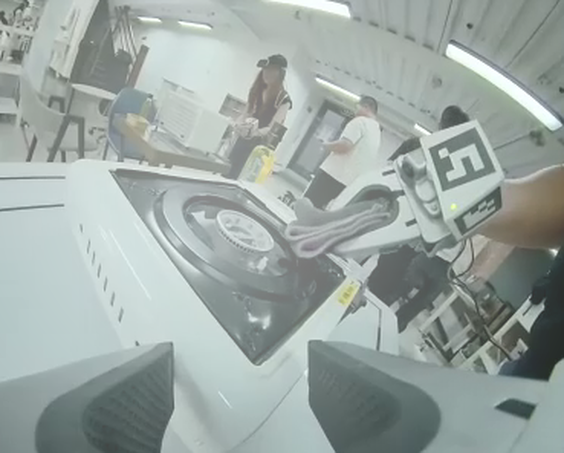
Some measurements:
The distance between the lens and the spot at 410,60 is 2.9 m.
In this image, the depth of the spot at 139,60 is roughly 4.2 m.
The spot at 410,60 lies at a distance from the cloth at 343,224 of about 4.0 m.
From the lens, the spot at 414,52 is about 2.5 m away.
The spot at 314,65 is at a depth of 4.7 m.
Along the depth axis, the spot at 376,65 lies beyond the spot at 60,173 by 3.3 m.
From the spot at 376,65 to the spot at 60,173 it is 4.8 m.
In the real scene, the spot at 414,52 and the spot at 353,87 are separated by 2.3 m, point to point.
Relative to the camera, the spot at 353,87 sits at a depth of 4.7 m.
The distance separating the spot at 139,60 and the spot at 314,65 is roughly 4.1 m.
